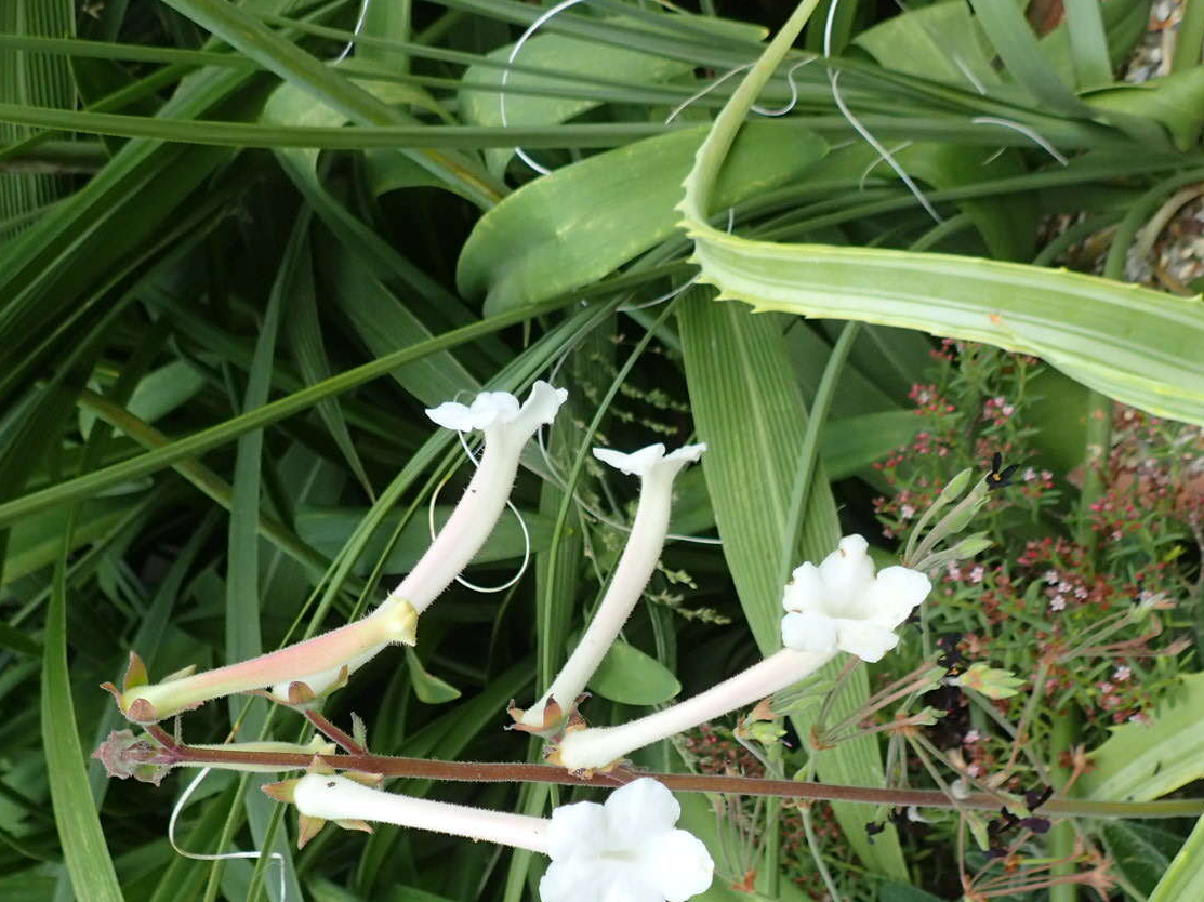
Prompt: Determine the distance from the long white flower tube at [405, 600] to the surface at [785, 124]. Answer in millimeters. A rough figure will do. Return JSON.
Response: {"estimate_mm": 178}

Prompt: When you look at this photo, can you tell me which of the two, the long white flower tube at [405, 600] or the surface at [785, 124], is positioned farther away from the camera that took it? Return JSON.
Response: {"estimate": "surface at [785, 124]"}

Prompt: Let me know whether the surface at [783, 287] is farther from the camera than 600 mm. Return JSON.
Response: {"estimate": false}

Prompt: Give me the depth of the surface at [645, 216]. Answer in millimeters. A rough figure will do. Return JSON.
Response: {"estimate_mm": 361}

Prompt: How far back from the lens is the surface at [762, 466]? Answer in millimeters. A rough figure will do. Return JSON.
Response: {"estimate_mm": 365}

